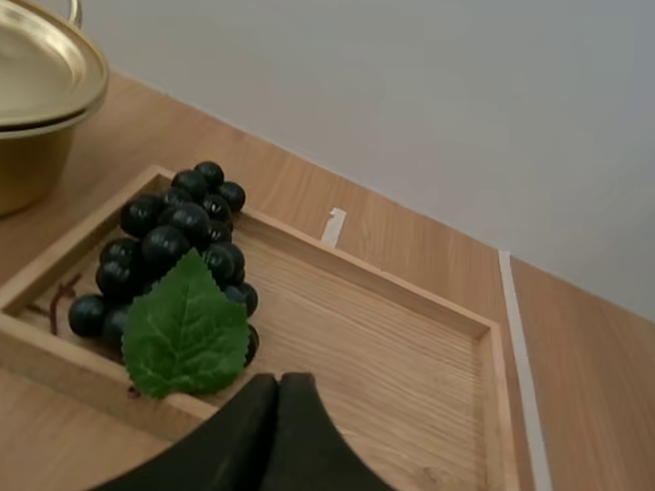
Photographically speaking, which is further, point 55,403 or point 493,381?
point 493,381

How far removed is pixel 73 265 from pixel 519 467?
27.3 cm

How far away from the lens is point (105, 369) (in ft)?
0.710

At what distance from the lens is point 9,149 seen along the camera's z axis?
252 mm

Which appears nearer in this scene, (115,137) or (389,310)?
(389,310)

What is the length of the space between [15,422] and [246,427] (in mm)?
175

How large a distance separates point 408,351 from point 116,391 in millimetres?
173

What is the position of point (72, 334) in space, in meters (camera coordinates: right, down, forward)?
(-0.118, 0.041, 0.240)

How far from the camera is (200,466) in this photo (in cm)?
6.9

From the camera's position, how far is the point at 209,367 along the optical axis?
8.74 inches

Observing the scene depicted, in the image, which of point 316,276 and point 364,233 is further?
point 364,233

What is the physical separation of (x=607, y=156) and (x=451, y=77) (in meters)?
0.150

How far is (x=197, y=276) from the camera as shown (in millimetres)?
221

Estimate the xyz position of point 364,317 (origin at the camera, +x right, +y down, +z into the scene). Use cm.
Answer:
(2.4, 4.6, 33.1)

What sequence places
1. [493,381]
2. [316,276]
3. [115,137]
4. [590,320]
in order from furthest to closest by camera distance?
[590,320] > [115,137] > [316,276] > [493,381]

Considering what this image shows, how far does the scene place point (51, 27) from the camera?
322 millimetres

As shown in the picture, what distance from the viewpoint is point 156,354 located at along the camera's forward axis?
0.208 m

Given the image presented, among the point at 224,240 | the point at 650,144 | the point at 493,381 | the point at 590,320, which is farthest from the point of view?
the point at 590,320

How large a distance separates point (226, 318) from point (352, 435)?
0.092 metres

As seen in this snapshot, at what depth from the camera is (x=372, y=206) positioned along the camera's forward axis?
1.527ft

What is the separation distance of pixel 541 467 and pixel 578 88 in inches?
11.43

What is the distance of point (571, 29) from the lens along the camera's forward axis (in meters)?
0.387

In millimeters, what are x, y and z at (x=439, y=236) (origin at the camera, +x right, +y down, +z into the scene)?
(103, -8, 472)
